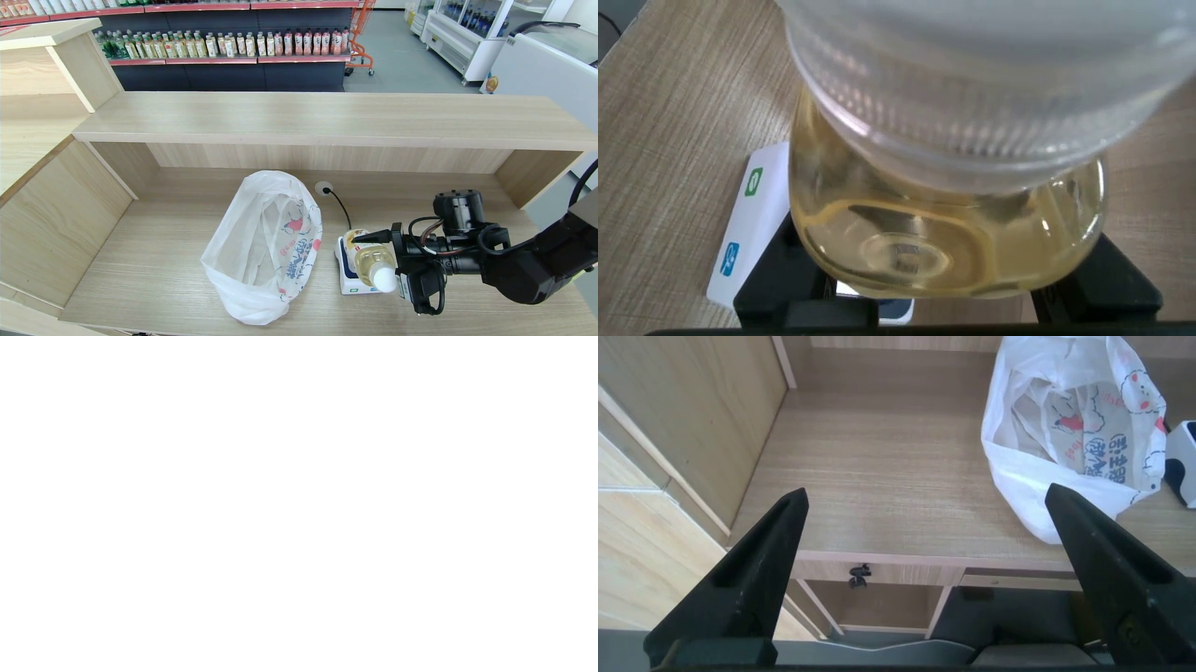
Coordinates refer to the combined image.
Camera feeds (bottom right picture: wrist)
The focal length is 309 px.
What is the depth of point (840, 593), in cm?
90.6
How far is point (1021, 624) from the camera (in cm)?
102.1
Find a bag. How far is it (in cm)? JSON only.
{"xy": [1074, 429], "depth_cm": 51.1}
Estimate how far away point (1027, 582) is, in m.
0.487
